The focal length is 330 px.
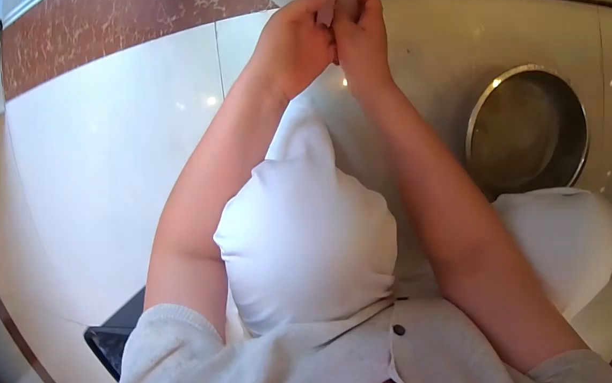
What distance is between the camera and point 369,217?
0.780ft

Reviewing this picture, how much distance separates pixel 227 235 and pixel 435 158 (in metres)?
0.213

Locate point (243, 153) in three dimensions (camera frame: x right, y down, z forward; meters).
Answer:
(-0.060, -0.036, 0.311)

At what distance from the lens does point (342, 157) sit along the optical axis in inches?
23.26

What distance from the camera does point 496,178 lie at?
55.4cm

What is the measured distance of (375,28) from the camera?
32.5 cm

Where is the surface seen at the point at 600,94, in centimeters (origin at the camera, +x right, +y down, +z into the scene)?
(61.7, -19.5, 46.8)

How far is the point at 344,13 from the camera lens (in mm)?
325

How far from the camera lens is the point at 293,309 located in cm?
24.3

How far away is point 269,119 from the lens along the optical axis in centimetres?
31.9

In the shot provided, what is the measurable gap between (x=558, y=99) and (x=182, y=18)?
753 millimetres

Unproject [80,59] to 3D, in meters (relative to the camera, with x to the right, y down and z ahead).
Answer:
(-0.542, -0.293, 0.601)

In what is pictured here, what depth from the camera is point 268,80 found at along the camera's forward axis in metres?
0.303

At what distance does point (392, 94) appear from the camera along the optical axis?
0.327 metres

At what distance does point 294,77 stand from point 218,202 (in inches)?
5.65

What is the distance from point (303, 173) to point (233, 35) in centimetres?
43.2
